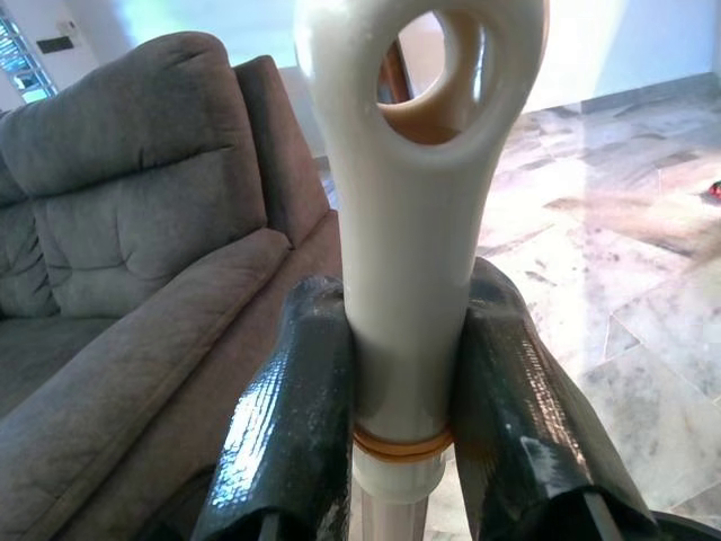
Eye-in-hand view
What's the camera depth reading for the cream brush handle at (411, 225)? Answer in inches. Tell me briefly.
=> The camera is 2.5 in from the cream brush handle at (411, 225).
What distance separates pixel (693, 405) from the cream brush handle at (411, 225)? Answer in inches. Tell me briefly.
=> That's roughly 43.0 in.
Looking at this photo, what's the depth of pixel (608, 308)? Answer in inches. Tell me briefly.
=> Its depth is about 46.7 in.
